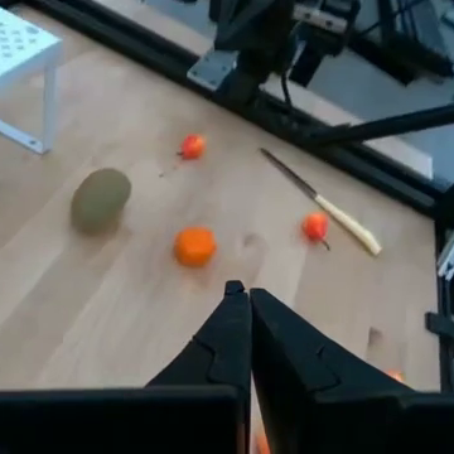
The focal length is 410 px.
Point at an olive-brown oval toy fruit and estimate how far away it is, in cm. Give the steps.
Pixel: (101, 194)
Edge pixels: (82, 232), (114, 169)
Apparent span = √((114 − 82)² + (232 − 169)²) = 71 px
Physical span ≈ 7.1 cm
Depth = focal length × physical span / apparent span = 410 × 7.1 / 71 = 41.0 cm
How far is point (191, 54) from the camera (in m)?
0.652
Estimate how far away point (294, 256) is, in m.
0.490
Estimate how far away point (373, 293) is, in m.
0.496
